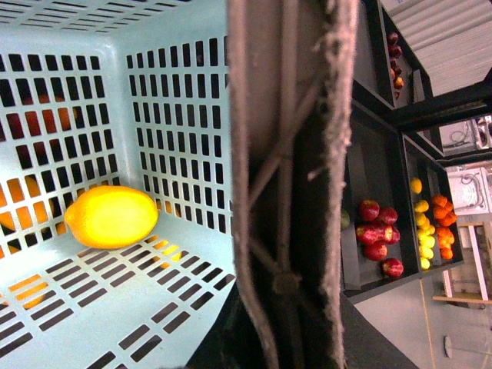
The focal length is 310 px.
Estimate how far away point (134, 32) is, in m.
0.272
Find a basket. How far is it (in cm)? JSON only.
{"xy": [113, 86], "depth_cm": 30.6}
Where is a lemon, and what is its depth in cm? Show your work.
Location: (111, 217)
Edges: (111, 186), (111, 247)
Span in pixels = 247 - 186 = 61 px
Physical span ~ 5.9 cm
Depth = focal length * physical span / span in pixels = 310 * 5.9 / 61 = 30.0 cm
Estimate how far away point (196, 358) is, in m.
0.054
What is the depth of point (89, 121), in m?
0.298
